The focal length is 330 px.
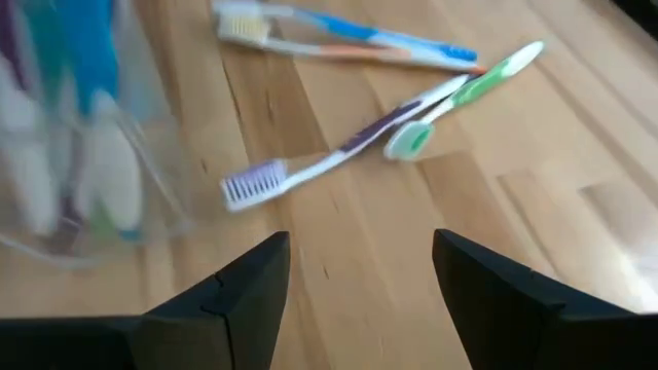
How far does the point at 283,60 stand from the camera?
0.218 meters

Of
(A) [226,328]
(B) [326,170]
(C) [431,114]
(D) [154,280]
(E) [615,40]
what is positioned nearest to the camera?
(A) [226,328]

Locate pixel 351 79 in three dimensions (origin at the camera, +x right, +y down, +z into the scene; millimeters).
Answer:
(10, -69, 217)

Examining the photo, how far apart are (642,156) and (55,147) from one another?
34.3cm

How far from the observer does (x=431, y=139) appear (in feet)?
0.657

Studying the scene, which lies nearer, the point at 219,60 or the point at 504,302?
the point at 504,302

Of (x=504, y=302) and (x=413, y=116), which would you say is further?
(x=413, y=116)

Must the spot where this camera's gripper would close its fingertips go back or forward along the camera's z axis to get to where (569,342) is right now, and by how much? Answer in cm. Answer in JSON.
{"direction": "back", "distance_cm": 5.6}

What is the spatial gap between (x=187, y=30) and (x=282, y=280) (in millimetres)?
201

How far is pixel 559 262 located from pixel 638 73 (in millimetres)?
203

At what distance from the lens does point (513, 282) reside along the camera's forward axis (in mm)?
69

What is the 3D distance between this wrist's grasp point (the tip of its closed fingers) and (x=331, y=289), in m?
0.050

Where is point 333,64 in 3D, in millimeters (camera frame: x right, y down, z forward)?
(-1, -81, 222)

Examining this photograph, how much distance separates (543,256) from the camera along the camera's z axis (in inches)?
6.71

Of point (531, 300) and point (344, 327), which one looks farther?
point (344, 327)

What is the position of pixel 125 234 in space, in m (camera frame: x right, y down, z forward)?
(-0.095, 0.023, 0.149)

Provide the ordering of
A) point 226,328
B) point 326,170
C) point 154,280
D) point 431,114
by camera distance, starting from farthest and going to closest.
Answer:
point 431,114, point 326,170, point 154,280, point 226,328

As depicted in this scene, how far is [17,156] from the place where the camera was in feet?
0.509

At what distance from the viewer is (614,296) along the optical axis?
163 mm

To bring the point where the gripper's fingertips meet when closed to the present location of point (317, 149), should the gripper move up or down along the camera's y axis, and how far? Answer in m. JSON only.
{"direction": "up", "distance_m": 0.038}

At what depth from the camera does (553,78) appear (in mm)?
246

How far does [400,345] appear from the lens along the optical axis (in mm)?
141

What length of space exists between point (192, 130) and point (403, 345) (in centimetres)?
15.1

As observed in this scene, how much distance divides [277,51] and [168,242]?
0.457 feet

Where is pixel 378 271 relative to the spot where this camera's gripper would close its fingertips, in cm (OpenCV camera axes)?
(1.0, 2.2, 4.7)

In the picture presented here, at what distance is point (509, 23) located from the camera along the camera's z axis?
0.904ft

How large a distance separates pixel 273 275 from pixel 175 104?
0.147 metres
